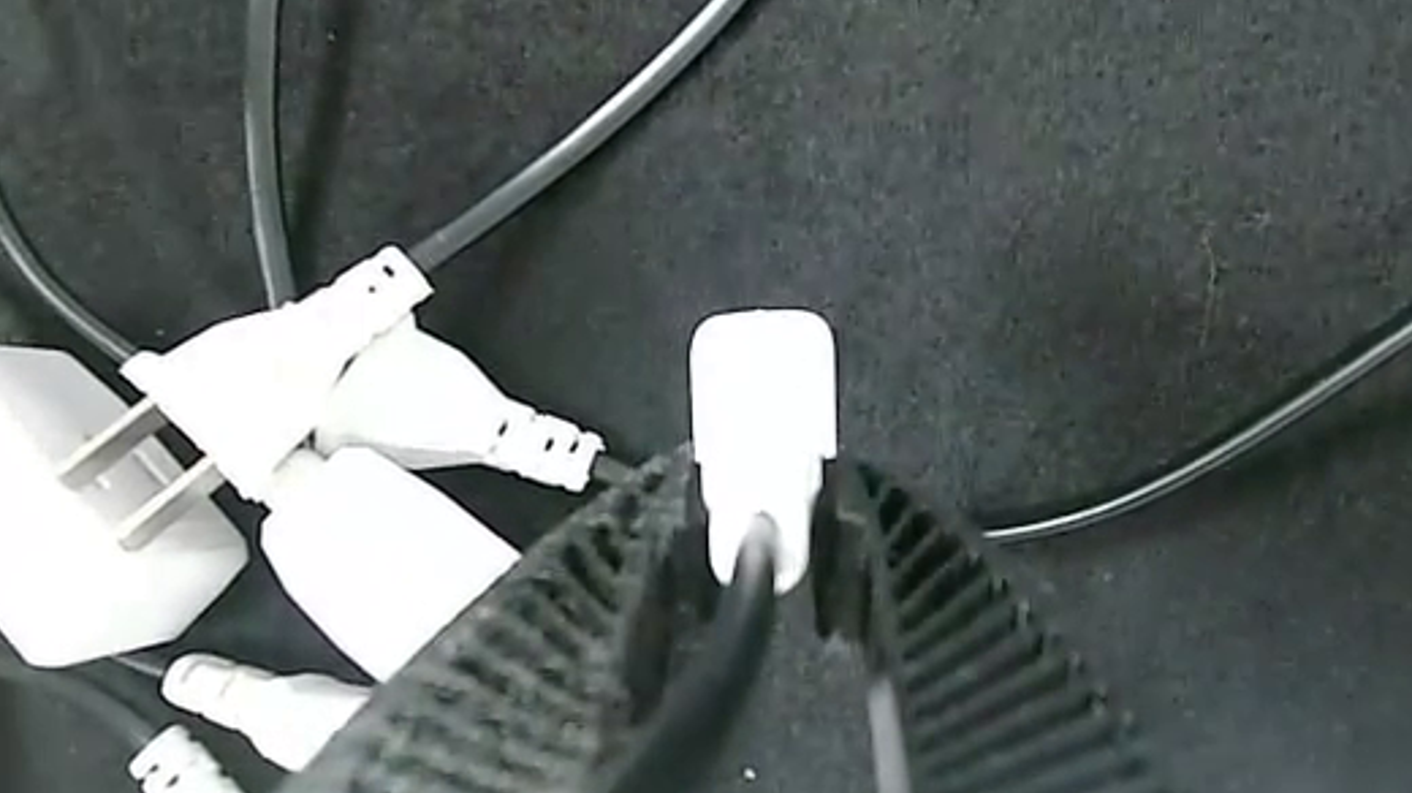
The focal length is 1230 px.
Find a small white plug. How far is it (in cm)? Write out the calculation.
Position in the image: (408, 400)
Opposite edges: (341, 382), (574, 425)
Apparent span = √((574 - 341)² + (425 - 382)²) = 237 px
True span ≈ 3.3 cm
Depth = focal length × true span / apparent span = 1230 × 3.3 / 237 = 17.1 cm
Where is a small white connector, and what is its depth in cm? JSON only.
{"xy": [289, 718], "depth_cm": 17.8}
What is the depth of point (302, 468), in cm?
17.1
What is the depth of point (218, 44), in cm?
19.8
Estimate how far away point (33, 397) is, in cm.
17.7
